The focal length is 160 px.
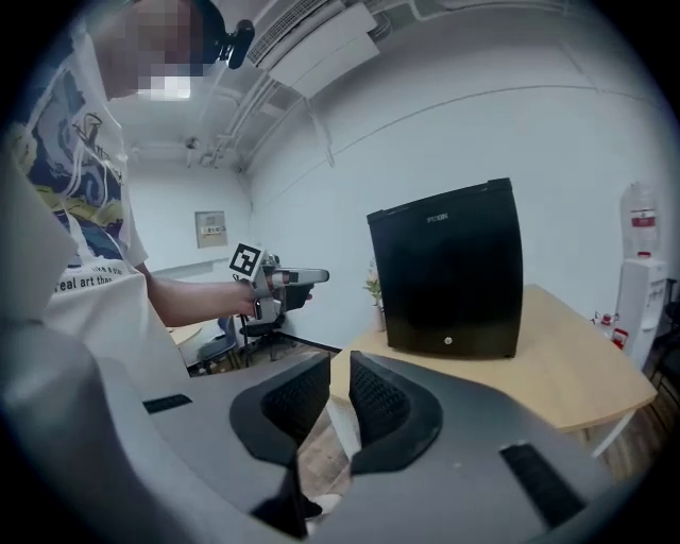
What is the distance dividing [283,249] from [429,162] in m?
1.929

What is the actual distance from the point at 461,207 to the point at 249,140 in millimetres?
2995

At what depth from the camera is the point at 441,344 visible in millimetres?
414

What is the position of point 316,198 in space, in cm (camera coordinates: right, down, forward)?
(-27.5, -80.7, 162.8)

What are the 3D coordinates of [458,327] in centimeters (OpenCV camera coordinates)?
(32.8, 15.5, 37.8)

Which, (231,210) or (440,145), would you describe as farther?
(231,210)

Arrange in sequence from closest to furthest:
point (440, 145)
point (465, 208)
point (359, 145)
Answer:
point (465, 208) < point (440, 145) < point (359, 145)

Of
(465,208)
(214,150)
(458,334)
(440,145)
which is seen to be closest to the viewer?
(465,208)

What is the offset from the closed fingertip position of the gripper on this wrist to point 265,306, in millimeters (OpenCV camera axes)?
(-139, 12, 178)

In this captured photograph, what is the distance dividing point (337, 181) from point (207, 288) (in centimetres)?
151.8

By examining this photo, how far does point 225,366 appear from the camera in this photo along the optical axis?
1.660 meters

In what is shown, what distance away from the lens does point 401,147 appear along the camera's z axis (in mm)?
1034

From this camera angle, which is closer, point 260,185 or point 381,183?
point 381,183

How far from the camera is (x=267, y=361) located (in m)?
1.830

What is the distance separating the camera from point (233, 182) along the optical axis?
7.551 ft

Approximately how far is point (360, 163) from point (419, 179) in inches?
21.70

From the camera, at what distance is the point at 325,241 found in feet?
5.404

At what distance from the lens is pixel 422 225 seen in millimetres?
393

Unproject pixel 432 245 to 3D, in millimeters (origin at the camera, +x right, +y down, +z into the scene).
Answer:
(242, -71, 388)

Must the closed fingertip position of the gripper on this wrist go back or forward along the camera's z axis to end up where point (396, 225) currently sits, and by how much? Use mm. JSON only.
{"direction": "forward", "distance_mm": 332}

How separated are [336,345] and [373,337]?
1.332 metres

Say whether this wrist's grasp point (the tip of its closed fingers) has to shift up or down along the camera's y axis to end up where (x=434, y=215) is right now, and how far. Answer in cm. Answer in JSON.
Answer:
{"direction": "up", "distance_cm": 20.3}

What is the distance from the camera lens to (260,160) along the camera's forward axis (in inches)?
84.38

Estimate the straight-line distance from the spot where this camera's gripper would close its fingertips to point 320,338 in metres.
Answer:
2.059

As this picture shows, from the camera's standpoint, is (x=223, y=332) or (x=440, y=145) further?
(x=223, y=332)

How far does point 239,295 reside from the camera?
286 millimetres

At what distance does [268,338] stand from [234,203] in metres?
2.367
